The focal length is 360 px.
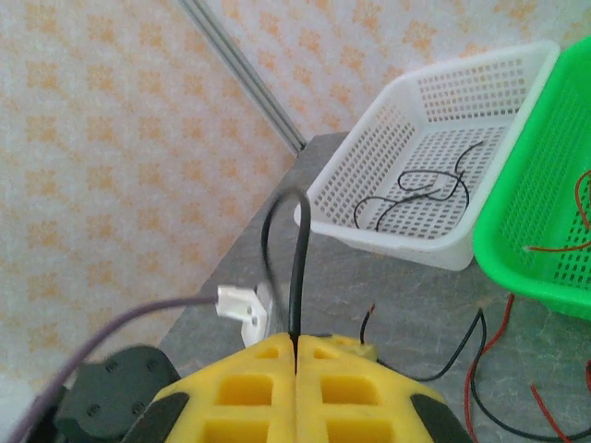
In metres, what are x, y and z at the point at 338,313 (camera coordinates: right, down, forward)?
(0.055, 0.132, 0.503)

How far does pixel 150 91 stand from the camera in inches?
29.27

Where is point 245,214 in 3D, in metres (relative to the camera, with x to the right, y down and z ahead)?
(-0.136, -0.010, 0.909)

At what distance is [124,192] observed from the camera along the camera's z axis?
72.7cm

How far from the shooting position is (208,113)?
82.8 cm

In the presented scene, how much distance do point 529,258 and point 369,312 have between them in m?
0.196

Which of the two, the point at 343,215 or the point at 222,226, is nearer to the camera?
the point at 343,215

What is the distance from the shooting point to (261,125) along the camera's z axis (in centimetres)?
92.1

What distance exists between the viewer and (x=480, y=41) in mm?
523

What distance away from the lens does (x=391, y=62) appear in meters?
0.637

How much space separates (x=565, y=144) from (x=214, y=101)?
0.682 m

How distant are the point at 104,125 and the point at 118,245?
0.238 meters

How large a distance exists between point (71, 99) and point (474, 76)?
694 mm

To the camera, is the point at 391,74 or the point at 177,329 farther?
the point at 177,329

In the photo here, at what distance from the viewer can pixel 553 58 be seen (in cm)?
43.0

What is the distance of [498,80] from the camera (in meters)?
0.525

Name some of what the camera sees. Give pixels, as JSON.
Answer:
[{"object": "black cable", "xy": [297, 268]}]

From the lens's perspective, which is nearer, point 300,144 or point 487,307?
point 487,307
